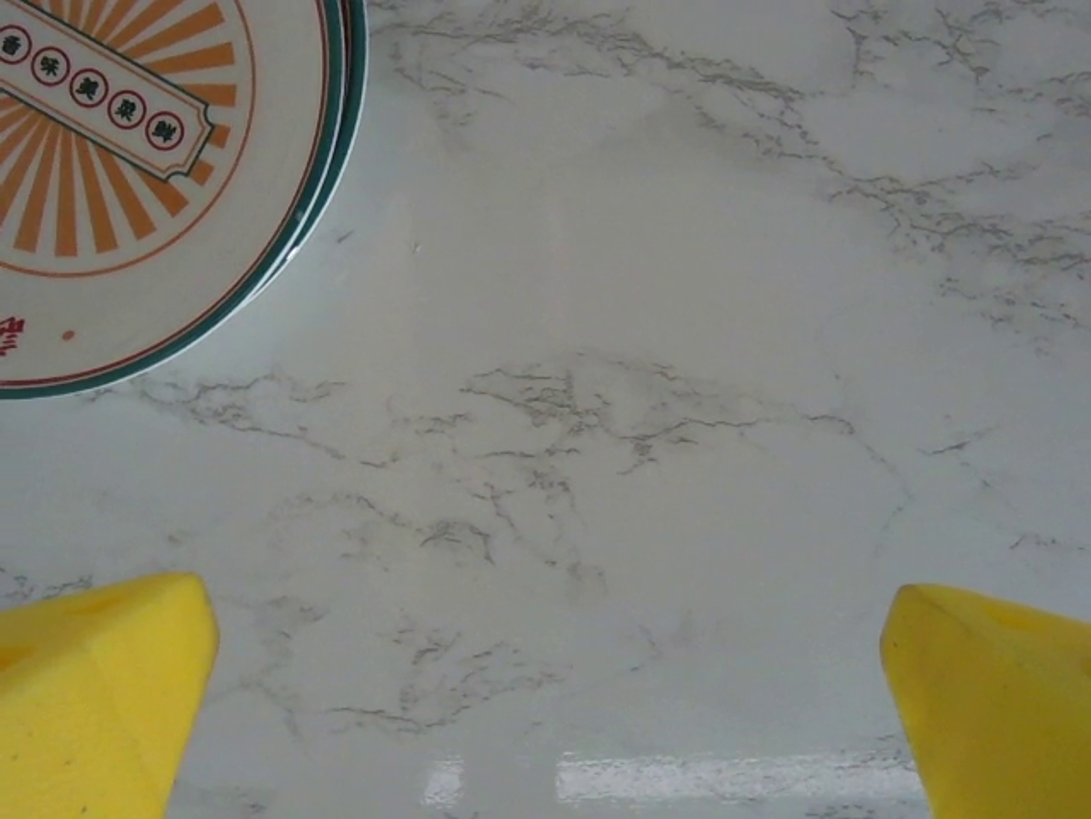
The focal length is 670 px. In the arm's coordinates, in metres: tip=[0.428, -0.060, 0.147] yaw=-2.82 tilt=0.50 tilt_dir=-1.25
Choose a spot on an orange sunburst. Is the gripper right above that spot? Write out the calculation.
Orange sunburst: pixel (86, 212)
Where the gripper would land: (552, 486)
Error right in the picture ≈ -0.151 m
Error up in the picture ≈ 0.088 m
Picture right, in the arm's axes = (cos(yaw), sin(yaw)) = (cos(-2.82), sin(-2.82)) = (-0.949, -0.316)
Picture up, in the arm's axes = (-sin(yaw), cos(yaw)) = (0.316, -0.949)
Move = error right * picture right + error up * picture up = -0.151 * (-0.949, -0.316) + 0.088 * (0.316, -0.949) = (0.171, -0.036) m
Goal = tip + move = (0.428, -0.060) + (0.171, -0.036) = (0.599, -0.096) m
Length of the move = sqrt(0.171^2 + (-0.036)^2) = 0.175 m
Lined up (within 0.02 m)? 0.175 >= 0.02, so no
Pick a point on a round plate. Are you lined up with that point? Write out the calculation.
Round plate: pixel (167, 135)
Where the gripper would land: (552, 486)
Error right in the picture ≈ -0.125 m
Error up in the picture ≈ 0.113 m
Picture right, in the arm's axes = (cos(yaw), sin(yaw)) = (cos(-2.82), sin(-2.82)) = (-0.949, -0.316)
Picture up, in the arm's axes = (-sin(yaw), cos(yaw)) = (0.316, -0.949)
Move = error right * picture right + error up * picture up = -0.125 * (-0.949, -0.316) + 0.113 * (0.316, -0.949) = (0.154, -0.068) m
Goal = tip + move = (0.428, -0.060) + (0.154, -0.068) = (0.582, -0.128) m
Length of the move = sqrt(0.154^2 + (-0.068)^2) = 0.168 m
Lined up (within 0.02 m)? 0.168 >= 0.02, so no
